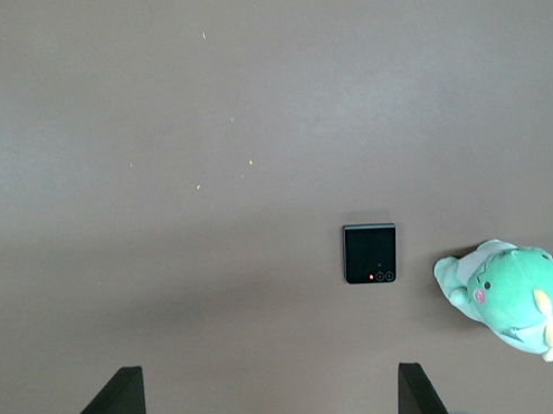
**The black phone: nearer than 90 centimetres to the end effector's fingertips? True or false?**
True.

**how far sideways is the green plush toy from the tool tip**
About 23.3 centimetres right.

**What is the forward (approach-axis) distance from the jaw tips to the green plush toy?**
26.6 centimetres or so.

